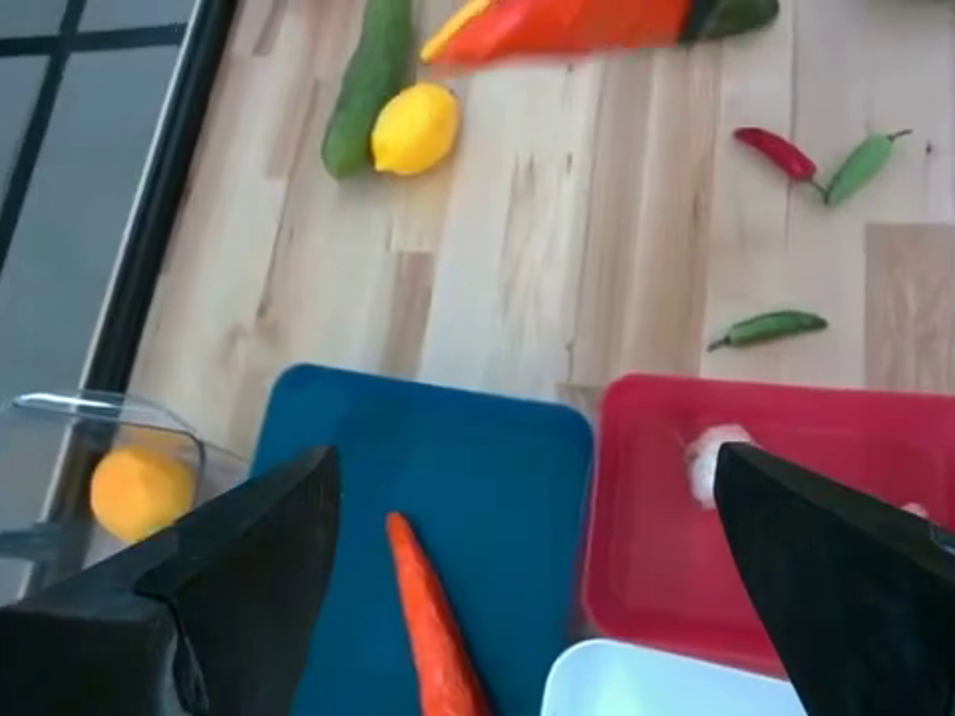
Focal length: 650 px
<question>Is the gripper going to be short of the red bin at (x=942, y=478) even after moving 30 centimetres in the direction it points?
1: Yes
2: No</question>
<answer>2: No</answer>
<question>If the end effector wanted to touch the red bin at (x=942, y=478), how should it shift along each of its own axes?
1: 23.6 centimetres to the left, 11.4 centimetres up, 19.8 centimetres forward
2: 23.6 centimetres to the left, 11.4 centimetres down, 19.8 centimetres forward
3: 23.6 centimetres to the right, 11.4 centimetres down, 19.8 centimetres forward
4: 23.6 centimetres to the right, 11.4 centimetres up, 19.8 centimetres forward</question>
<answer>3: 23.6 centimetres to the right, 11.4 centimetres down, 19.8 centimetres forward</answer>
